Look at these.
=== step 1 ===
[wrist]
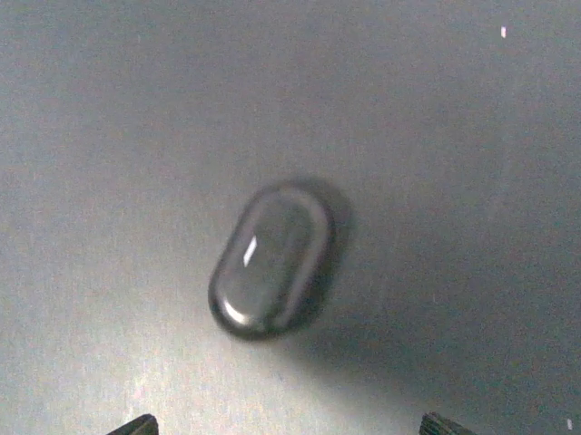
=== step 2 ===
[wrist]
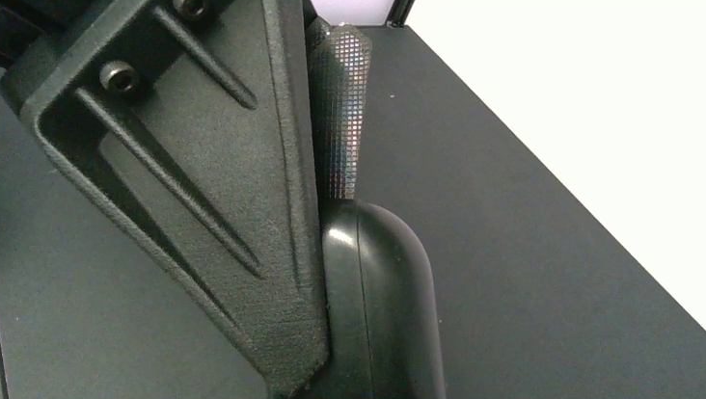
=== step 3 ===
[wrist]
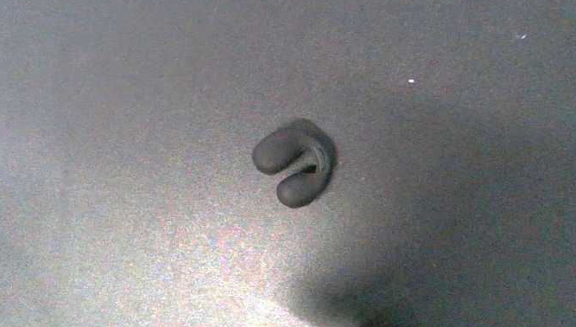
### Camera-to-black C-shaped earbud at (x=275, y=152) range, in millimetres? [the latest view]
123mm.

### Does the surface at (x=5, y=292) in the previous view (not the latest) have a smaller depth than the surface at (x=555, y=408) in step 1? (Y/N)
N.

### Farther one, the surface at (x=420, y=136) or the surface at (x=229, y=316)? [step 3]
The surface at (x=229, y=316).

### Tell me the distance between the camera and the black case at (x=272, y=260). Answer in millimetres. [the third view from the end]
173mm.

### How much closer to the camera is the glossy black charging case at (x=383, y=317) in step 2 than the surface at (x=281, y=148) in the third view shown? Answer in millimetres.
38mm.

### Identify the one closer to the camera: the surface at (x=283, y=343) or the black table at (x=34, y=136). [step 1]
The surface at (x=283, y=343).

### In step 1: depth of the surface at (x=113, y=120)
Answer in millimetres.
196mm.

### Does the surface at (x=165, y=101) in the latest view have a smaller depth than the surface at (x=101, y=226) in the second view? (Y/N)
Y.

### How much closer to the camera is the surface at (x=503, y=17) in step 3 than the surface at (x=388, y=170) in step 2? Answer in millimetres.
435mm.

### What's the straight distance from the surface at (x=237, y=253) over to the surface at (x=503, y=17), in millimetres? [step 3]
118mm.

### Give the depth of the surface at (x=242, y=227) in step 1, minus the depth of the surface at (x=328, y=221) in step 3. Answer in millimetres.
49mm.

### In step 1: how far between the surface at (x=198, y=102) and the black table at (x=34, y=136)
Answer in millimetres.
90mm.

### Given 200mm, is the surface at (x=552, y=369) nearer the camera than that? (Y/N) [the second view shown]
N.

